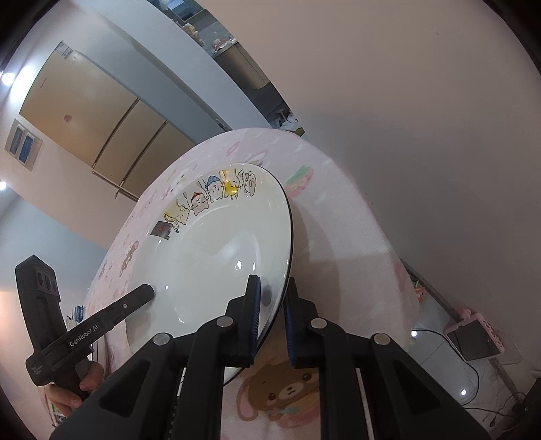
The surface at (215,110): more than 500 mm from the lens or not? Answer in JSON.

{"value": true}

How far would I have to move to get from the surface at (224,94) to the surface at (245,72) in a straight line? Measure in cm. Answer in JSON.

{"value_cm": 23.3}

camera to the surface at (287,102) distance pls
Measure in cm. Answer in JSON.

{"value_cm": 40.6}

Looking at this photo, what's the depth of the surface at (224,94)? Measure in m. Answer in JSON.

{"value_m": 1.154}

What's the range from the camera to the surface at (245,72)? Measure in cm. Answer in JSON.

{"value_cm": 113.7}

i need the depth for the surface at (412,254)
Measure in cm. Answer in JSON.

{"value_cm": 51.9}

